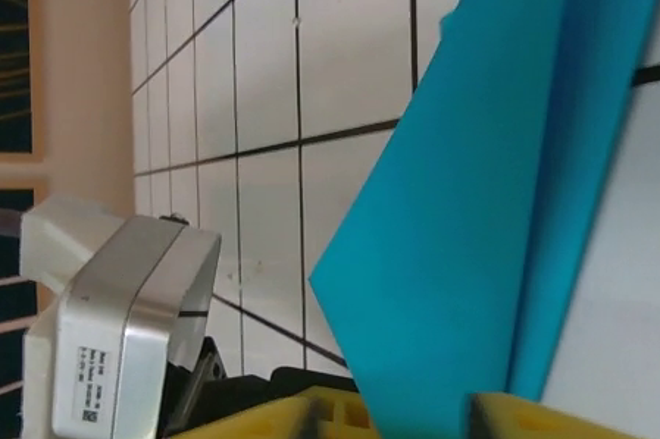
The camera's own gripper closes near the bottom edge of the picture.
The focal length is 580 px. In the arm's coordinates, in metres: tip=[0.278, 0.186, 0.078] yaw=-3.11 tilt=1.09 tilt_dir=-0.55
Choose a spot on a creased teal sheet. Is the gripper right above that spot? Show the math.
Creased teal sheet: pixel (416, 279)
Where the gripper would land: (656, 368)
Error right in the image ≈ -0.028 m
Error up in the image ≈ 0.020 m
Image right, in the arm's axes = (cos(yaw), sin(yaw)) = (cos(-3.11), sin(-3.11)) = (-1.000, -0.032)
Image up, in the arm's axes = (-sin(yaw), cos(yaw)) = (0.032, -1.000)
Move = error right · image right + error up · image up = -0.028 · (-1.000, -0.032) + 0.020 · (0.032, -1.000) = (0.029, -0.019) m
Goal = tip + move = (0.278, 0.186) + (0.029, -0.019) = (0.307, 0.167) m
Length of the move = √(0.029² + (-0.019)²) = 0.035 m
Lined up (within 0.02 m)? 0.035 ≥ 0.02, so no
